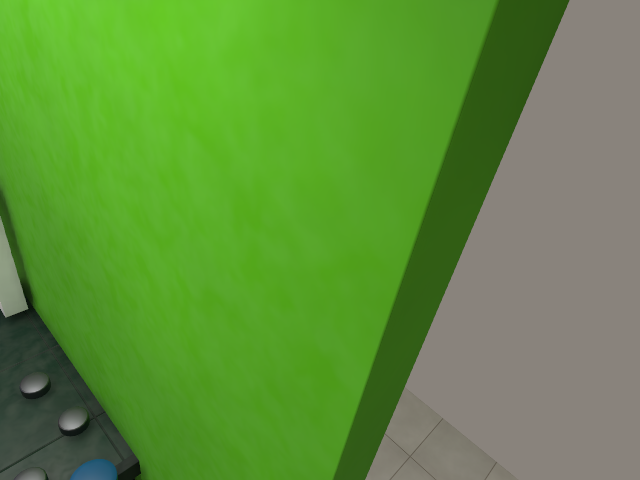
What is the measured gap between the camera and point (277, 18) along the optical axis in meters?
0.30

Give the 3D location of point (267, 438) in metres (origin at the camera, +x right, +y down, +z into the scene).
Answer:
(-0.063, 0.237, 0.534)

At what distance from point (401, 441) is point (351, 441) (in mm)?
1893

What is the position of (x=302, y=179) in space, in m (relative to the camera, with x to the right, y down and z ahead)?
(-0.013, -0.046, 0.340)

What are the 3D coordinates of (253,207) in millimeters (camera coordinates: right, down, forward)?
(-59, -29, 396)

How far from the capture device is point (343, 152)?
11.90 inches

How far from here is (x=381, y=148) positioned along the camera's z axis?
27.9 cm

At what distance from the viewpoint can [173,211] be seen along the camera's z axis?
0.51 m

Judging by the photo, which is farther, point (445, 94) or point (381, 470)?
point (381, 470)

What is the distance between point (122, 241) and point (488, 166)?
1.748 ft

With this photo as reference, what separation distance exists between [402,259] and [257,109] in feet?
0.54

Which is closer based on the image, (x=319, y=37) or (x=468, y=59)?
(x=468, y=59)

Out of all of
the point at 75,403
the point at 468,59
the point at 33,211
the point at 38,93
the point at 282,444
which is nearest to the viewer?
the point at 468,59

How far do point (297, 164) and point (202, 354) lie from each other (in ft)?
1.15

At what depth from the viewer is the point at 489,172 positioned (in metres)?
0.32

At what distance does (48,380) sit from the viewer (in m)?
1.17

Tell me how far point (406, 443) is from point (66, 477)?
154.2cm

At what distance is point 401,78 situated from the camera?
9.99 inches

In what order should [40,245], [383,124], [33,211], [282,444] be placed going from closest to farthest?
[383,124] < [282,444] < [33,211] < [40,245]

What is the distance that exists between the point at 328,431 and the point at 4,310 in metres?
1.26

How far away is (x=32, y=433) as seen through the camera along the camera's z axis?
42.63 inches

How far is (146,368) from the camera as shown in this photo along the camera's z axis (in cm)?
78.0

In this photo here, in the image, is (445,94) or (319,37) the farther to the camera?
(319,37)
